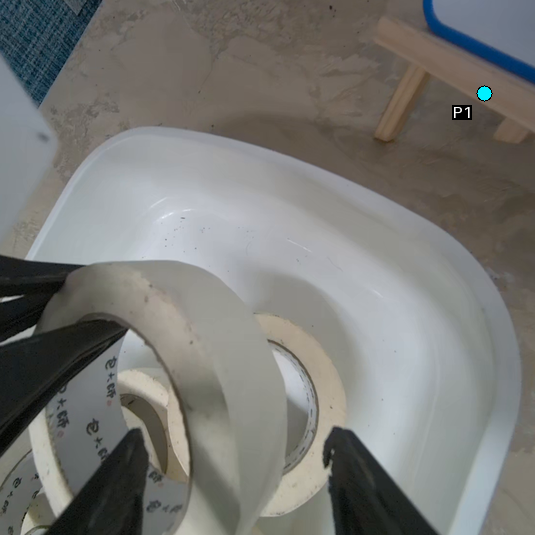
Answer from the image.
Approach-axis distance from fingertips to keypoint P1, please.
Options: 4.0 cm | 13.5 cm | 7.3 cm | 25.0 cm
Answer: 13.5 cm
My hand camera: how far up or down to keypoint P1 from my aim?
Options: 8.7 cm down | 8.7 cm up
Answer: 8.7 cm up
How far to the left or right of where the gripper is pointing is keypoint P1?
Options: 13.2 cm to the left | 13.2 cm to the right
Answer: 13.2 cm to the right
